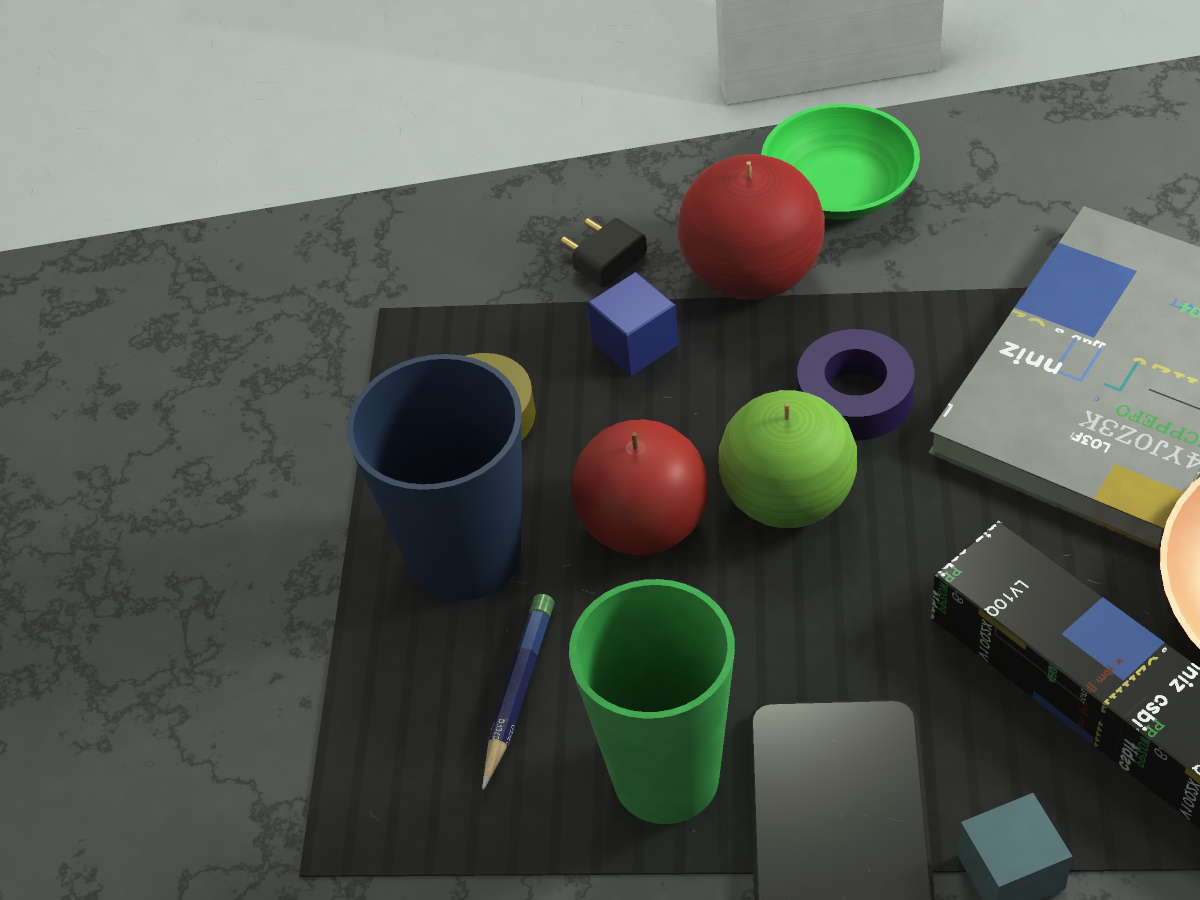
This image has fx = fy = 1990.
The pencil at (517, 682) vs the bowl at (848, 156), which is nearer the lens?
the pencil
Tell me how wide the cup at (656, 671) is. A rough figure will do. Don't use digits.
six centimetres
Let me know the depth of the cup at (656, 671). A rough figure will do. Don't use digits.
eighty-eight centimetres
